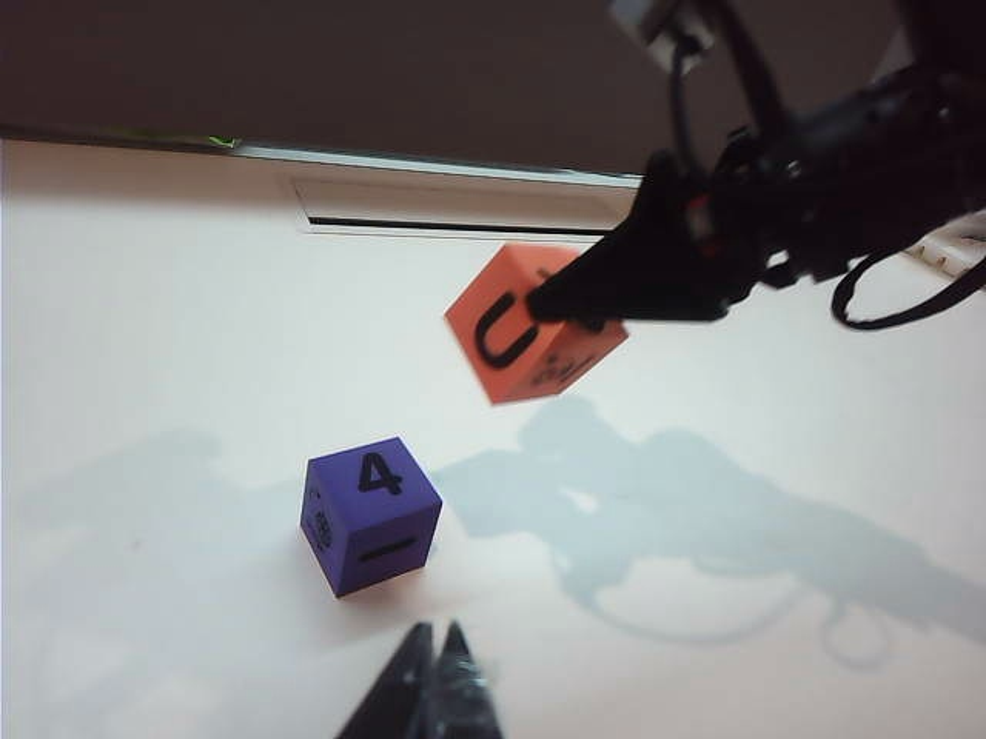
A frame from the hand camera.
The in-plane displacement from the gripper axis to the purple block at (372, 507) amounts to 5.7 centimeters left and 14.1 centimeters down.
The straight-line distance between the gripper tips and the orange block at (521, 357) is 21.1 centimeters.
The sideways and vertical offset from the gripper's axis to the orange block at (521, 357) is 1.4 centimeters right and 6.1 centimeters down.
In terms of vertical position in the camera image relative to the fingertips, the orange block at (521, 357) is further up.
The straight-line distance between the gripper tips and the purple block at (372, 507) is 25.0 centimeters.
